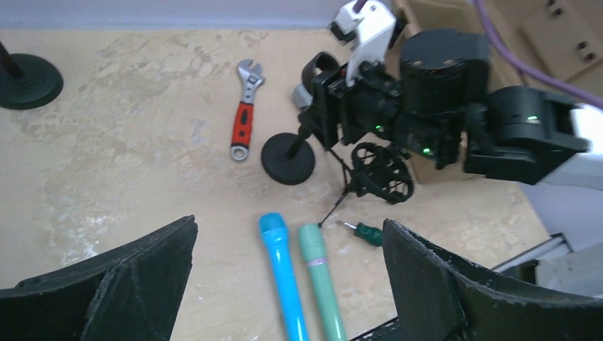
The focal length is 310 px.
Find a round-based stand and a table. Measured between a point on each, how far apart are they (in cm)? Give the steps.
Round-based stand: pixel (288, 158), depth ≈ 59.7 cm
Table: pixel (293, 224), depth ≈ 56.2 cm
Offset in the image plane ≈ 12.4 cm
Depth offset = 59.7 - 56.2 = 3.5 cm
Total distance = √(offset in the image plane² + depth offset²) = √(12.4² + 3.5²) = 12.9 cm
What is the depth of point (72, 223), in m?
0.454
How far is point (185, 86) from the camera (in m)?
0.614
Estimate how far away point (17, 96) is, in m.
0.491
